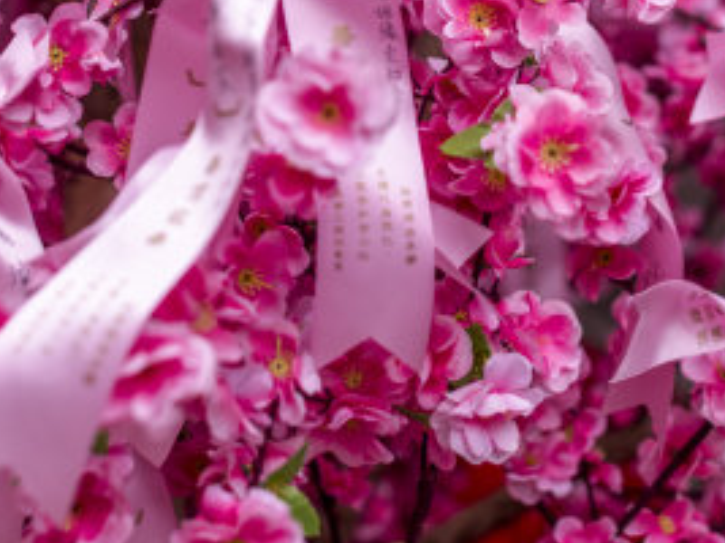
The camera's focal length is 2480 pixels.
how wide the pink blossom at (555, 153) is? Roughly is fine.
It's about 42 mm across.
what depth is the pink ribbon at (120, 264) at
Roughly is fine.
The depth is 669 mm.
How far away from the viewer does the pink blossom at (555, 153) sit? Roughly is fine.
About 729 mm.
